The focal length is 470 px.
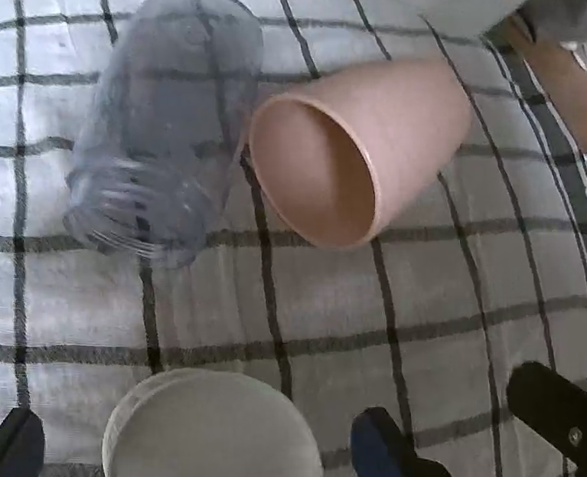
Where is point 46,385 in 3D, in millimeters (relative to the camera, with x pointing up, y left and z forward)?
(-61, 103, 171)

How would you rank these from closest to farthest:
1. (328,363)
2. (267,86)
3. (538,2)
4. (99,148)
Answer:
(99,148)
(328,363)
(267,86)
(538,2)

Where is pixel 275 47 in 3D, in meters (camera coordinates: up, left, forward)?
(0.122, 0.007, 0.282)

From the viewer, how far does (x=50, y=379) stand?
17.2 centimetres

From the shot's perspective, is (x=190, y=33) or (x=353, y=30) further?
(x=353, y=30)

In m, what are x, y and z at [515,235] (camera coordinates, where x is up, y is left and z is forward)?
(0.005, -0.145, 0.282)

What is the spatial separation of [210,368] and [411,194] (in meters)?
0.117

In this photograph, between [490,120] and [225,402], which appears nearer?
[225,402]

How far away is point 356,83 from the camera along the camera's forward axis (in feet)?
0.647

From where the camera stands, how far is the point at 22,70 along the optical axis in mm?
227

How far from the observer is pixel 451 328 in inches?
9.47

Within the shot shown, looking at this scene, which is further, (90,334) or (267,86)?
(267,86)

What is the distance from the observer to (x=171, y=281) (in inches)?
8.07

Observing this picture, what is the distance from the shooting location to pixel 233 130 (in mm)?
192

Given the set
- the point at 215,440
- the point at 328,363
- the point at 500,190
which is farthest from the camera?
the point at 500,190

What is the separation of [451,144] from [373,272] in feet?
0.258

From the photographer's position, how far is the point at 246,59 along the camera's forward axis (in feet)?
0.671

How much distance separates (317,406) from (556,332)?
17.2 centimetres

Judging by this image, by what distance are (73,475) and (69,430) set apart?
0.76 inches

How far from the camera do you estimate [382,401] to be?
0.213m

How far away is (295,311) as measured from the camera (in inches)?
8.57

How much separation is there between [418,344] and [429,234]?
0.210 feet

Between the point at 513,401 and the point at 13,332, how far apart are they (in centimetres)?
20.1
